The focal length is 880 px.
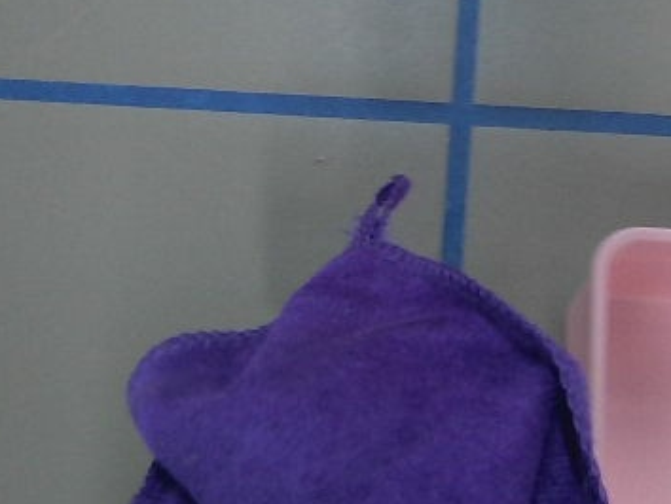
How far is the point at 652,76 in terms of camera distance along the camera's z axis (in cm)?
38.6

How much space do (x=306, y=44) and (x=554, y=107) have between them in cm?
11.7

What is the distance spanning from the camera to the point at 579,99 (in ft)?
1.269

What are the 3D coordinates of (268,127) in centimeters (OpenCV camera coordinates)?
(-3.0, -5.6, 39.6)

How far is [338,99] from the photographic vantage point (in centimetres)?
39.5

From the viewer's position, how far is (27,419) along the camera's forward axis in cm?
38.5

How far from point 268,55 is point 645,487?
24.7cm

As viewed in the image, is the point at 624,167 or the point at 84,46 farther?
the point at 84,46

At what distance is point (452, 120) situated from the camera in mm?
390

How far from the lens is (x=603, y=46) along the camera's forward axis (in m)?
0.389

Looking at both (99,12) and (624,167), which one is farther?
(99,12)

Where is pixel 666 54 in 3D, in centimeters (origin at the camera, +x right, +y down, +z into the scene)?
(15.0, -9.0, 38.7)

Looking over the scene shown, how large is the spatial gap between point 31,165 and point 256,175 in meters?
0.103

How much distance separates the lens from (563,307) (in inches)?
14.75

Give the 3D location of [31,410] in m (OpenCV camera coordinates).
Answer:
(-0.129, 0.067, 0.386)

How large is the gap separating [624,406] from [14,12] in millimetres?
328

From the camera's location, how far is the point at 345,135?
39.2 cm

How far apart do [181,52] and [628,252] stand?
0.742 ft

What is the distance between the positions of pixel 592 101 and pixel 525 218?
0.062m

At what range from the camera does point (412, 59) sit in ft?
1.297
